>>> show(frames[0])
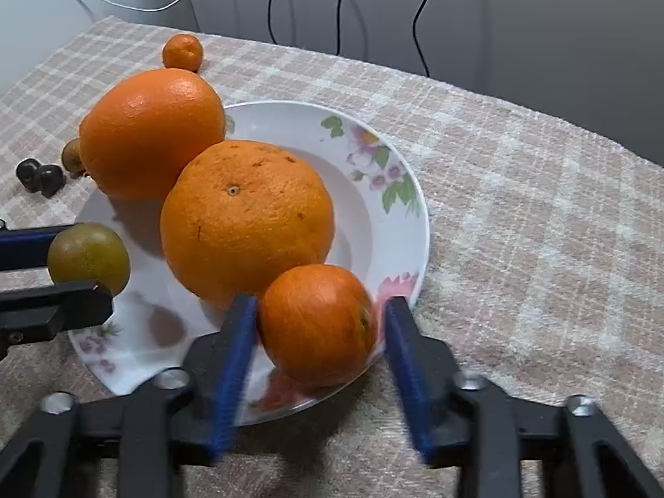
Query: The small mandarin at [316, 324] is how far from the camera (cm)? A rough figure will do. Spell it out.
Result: eleven centimetres
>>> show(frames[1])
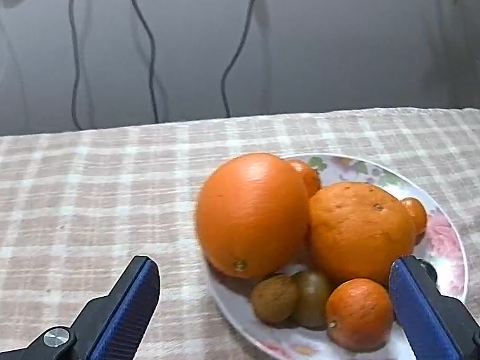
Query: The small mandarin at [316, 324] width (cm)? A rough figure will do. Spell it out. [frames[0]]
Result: four centimetres
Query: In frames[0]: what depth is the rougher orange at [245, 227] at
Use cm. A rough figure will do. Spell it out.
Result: fourteen centimetres
